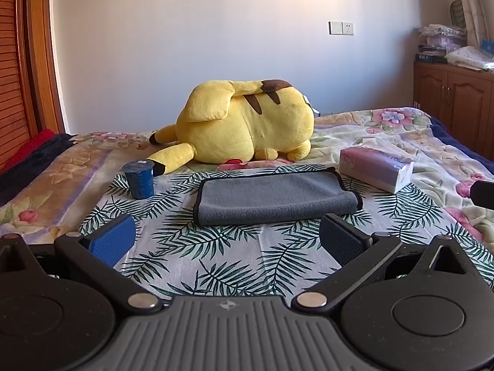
Query: The blue cup gets reached by a sideways scan starting at the image centre if the scan goes which way, right or left?
A) right B) left
Result: B
Query: Suppose the yellow plush toy was accidentally set down in the tissue pack's spot. To return it, should it go left or right in this view?
A) left B) right
Result: A
